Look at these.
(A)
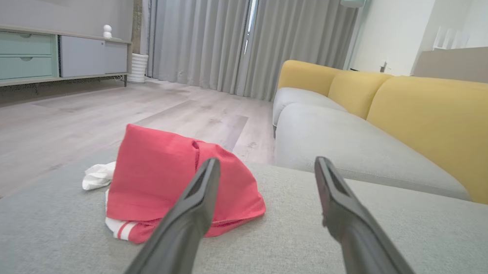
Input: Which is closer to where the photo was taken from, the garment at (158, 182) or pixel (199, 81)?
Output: The garment at (158, 182), it seems.
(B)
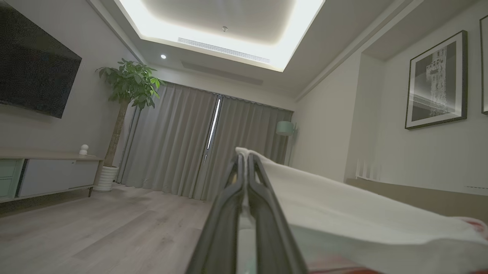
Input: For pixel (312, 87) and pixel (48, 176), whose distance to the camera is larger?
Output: Pixel (312, 87) is the more distant one.
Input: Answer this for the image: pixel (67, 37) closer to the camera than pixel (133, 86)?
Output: yes
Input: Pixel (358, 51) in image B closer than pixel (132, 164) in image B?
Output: yes
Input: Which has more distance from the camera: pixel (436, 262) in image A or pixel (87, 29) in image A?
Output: It's pixel (87, 29) in image A.
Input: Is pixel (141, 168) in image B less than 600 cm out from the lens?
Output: yes
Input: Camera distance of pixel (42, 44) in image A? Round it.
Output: 175 cm from the camera.
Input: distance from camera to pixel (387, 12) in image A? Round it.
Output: It's roughly 234 cm from the lens.
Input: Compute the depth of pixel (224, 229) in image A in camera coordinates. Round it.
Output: It's 27 cm away.
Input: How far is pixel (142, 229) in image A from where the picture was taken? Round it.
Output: Roughly 25 cm from the viewpoint.
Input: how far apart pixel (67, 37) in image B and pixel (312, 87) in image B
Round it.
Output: It comes to 315 cm.
